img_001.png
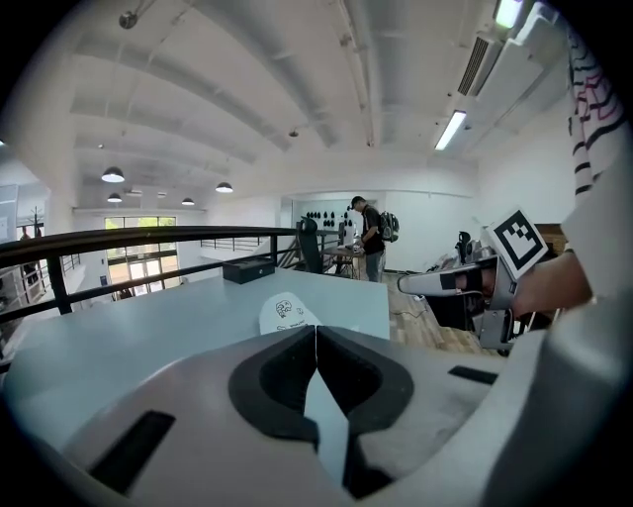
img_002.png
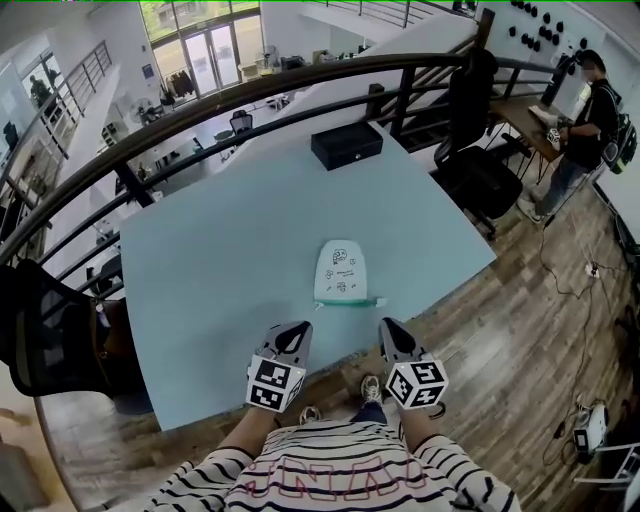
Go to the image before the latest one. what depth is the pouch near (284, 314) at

approximately 0.32 metres

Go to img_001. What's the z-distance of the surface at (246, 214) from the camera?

approximately 5.29 metres

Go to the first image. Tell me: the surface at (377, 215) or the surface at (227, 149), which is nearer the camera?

the surface at (377, 215)

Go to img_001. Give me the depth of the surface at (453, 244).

approximately 3.15 metres

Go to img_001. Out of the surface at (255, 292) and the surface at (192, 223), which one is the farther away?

the surface at (192, 223)

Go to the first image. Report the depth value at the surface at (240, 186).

approximately 5.23 metres

